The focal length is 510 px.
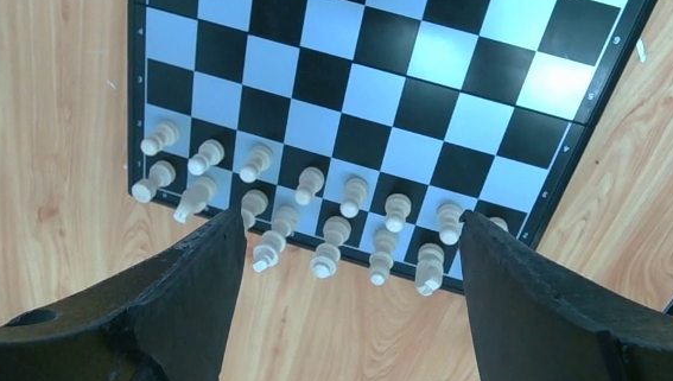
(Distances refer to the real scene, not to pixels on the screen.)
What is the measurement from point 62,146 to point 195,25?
0.165m

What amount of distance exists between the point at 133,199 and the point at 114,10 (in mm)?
145

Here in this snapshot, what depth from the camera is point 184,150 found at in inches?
13.65

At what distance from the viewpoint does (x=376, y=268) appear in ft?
1.029

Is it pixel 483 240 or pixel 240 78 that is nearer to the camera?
pixel 483 240

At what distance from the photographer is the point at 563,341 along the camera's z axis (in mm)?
77

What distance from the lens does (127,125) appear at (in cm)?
36.7

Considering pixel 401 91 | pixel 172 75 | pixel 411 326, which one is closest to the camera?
pixel 401 91

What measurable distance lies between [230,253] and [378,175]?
200 mm

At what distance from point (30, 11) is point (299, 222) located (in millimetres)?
227

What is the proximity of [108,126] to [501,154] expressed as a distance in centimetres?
27.1

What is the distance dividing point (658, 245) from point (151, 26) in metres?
0.345

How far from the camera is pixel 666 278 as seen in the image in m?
0.333

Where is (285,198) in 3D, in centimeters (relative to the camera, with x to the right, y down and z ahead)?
(-3.4, 0.5, 34.7)

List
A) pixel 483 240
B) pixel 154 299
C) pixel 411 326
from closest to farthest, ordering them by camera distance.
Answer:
pixel 154 299, pixel 483 240, pixel 411 326

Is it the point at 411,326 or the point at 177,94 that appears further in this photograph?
the point at 411,326

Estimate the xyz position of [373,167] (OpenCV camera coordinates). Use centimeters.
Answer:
(2.3, -1.4, 32.1)

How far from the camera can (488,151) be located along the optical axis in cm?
29.9

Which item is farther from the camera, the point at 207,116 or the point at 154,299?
the point at 207,116

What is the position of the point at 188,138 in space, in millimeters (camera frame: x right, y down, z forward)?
(-97, -35, 341)

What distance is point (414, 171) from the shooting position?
0.315 meters

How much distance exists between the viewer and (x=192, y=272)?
10.2cm

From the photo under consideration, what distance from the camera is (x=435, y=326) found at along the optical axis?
399 mm
